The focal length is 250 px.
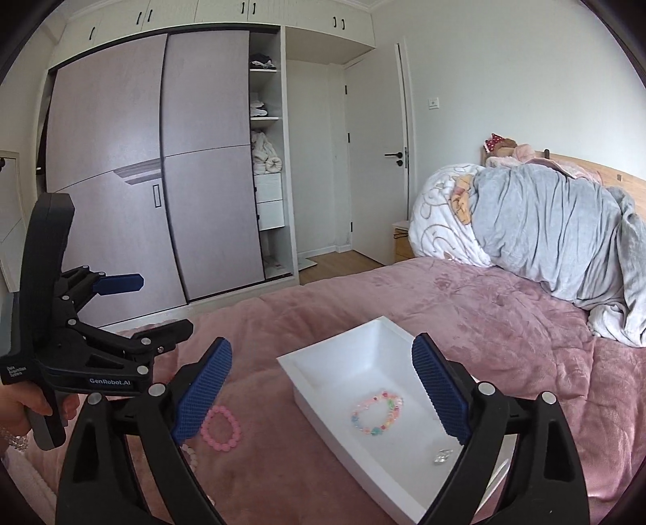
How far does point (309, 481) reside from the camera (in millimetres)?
215

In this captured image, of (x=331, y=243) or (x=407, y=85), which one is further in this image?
(x=331, y=243)

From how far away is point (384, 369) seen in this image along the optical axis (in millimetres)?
384

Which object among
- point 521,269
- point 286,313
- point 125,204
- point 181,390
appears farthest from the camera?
point 125,204

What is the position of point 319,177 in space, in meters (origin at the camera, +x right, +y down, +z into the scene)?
(-0.039, -0.903, 2.352)

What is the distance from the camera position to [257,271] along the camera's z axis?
1.744 m

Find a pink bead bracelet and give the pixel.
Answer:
[221,428]

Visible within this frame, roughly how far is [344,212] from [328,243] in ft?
1.209

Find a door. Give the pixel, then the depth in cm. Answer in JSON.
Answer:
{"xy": [380, 162], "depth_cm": 197.4}

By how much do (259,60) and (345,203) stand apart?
1.658 m

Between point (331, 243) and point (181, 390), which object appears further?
point (331, 243)

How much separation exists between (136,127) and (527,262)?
2002 millimetres

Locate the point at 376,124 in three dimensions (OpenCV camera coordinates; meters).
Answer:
(0.467, -1.249, 1.863)

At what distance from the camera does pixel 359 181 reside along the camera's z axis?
7.551 feet

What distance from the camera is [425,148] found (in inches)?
61.16

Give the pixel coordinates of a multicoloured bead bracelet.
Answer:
(378,412)

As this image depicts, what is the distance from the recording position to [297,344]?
44.2 cm

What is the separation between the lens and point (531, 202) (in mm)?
572

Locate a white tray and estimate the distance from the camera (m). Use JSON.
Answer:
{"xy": [315, 400], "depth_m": 0.239}

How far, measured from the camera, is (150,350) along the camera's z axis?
0.413ft

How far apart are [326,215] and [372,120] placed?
3.540ft
